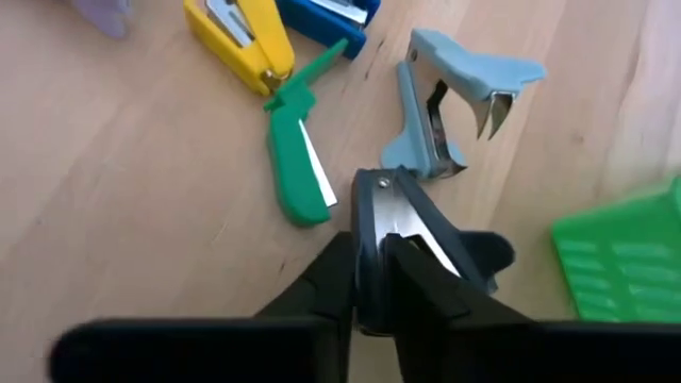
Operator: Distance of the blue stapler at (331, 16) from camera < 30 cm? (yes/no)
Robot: yes
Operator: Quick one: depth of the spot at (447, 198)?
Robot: 13.8 cm
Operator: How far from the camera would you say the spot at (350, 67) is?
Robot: 13.6 cm
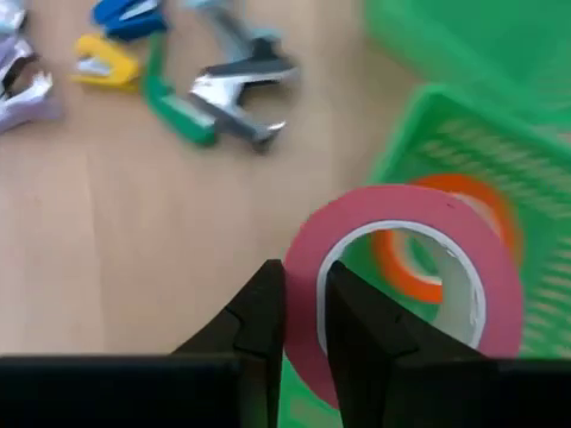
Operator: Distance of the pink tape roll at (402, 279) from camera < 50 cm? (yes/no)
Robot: yes
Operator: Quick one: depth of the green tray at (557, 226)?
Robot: 19.8 cm
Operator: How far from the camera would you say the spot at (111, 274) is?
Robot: 21.6 cm
